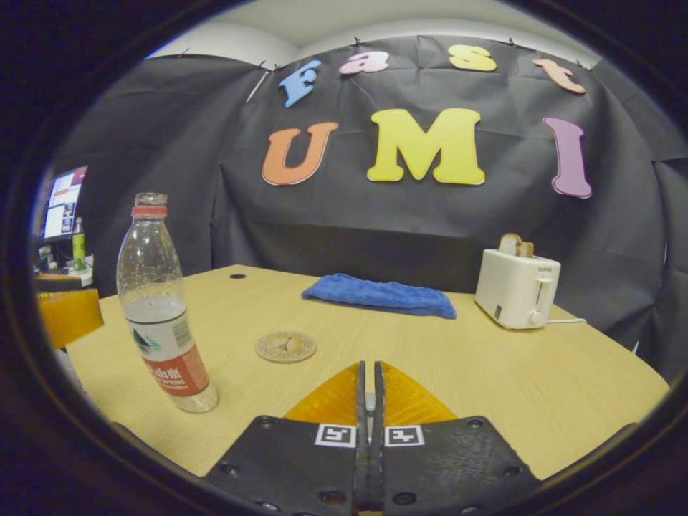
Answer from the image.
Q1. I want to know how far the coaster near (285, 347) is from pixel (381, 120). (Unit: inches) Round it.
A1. Best guess: 31 inches.

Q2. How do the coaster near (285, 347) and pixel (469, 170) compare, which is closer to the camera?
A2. It's the coaster near (285, 347).

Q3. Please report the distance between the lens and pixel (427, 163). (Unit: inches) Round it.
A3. Roughly 24 inches from the viewpoint.

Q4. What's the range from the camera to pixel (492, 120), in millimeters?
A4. Its depth is about 474 millimeters.

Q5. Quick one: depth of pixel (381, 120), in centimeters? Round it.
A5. 65 centimeters or so.

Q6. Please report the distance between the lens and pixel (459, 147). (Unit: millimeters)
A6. 545 millimeters from the camera.

